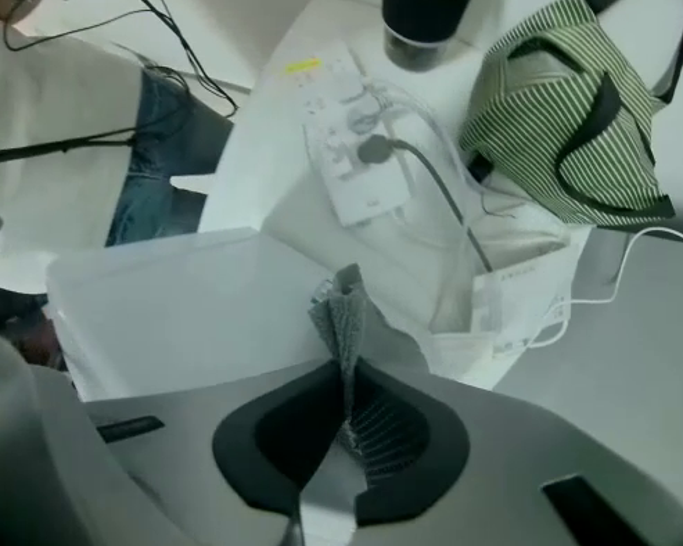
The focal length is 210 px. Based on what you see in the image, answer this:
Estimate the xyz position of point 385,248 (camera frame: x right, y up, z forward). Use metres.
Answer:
(0.055, 0.030, 0.258)

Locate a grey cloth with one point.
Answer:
(345, 308)

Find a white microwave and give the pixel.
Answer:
[171, 313]

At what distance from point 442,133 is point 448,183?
0.206 feet

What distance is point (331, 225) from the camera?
259 millimetres

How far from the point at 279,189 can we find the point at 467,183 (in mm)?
239

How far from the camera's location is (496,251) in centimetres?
23.9

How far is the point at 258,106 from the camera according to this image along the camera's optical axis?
0.226 metres

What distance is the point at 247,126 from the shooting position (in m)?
0.235

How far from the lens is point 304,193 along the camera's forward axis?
0.252 m

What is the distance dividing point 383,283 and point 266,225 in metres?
0.172

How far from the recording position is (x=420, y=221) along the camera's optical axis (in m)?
0.243

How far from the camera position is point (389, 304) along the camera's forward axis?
274 mm

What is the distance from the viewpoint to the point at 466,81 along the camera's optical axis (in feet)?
0.598

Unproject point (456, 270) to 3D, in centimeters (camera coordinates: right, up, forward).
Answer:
(14.9, 0.1, 25.3)

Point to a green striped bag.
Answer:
[578,107]

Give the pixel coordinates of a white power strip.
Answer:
(365, 191)

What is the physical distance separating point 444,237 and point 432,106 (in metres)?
0.167
